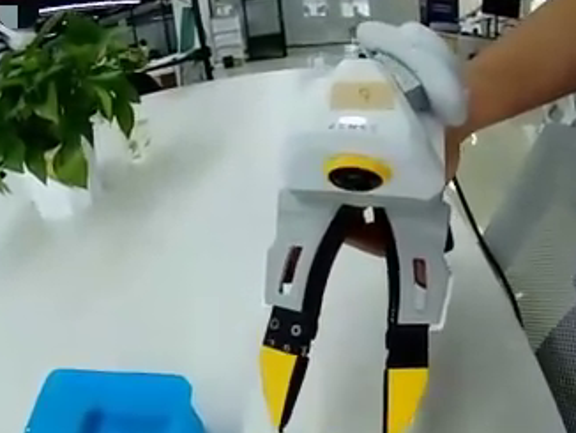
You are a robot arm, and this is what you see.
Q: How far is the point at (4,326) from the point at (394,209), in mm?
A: 461 mm
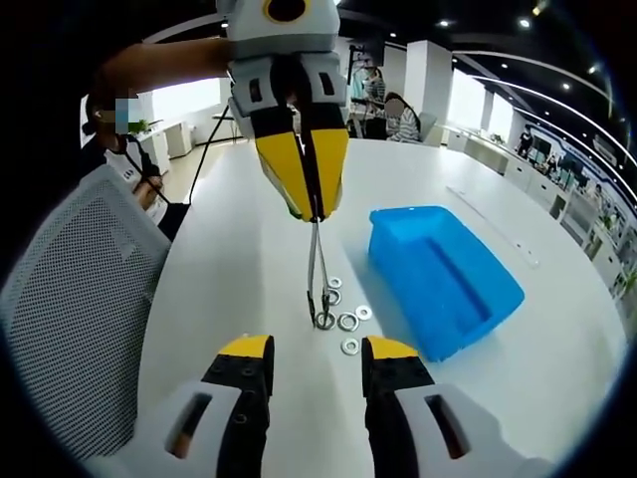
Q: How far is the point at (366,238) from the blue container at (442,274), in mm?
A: 110 mm
